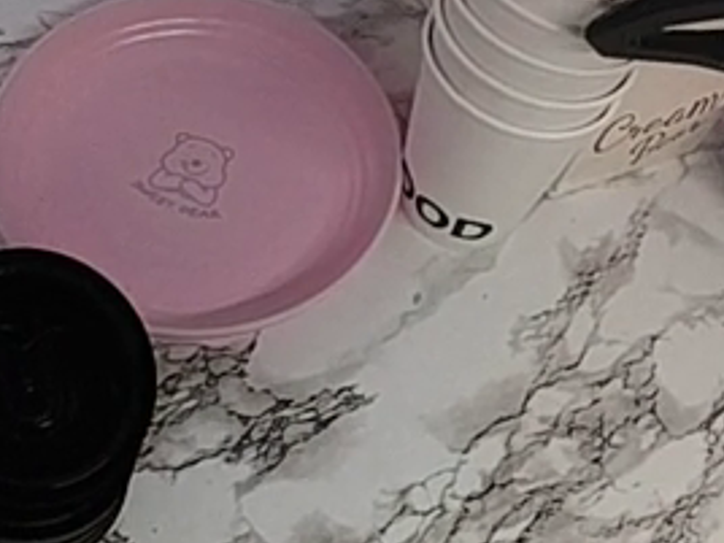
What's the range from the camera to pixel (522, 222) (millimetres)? Approximately 460 mm.
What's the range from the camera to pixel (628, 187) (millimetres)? Approximately 486 mm.
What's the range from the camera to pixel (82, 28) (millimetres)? Approximately 442 mm.
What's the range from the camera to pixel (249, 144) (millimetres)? Approximately 447 mm.
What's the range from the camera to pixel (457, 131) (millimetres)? Approximately 369 mm.
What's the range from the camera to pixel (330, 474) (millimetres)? Approximately 379 mm.
